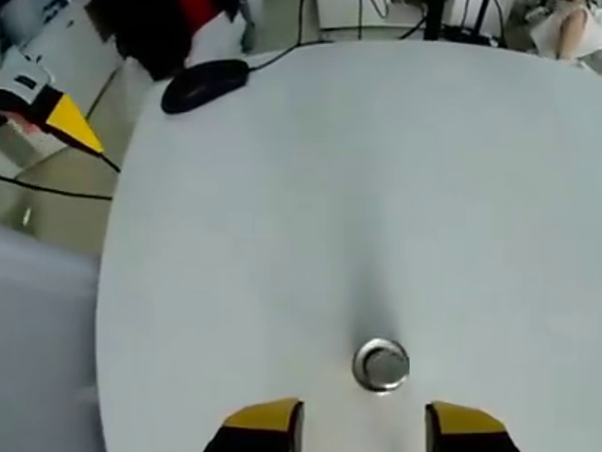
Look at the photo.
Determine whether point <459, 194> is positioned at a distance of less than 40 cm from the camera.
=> yes
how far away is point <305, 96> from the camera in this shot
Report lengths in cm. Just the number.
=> 30.7
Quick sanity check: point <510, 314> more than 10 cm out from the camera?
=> yes
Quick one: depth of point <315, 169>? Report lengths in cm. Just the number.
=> 26.3
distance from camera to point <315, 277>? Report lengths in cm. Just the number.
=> 22.2
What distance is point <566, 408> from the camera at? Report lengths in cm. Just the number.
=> 13.9
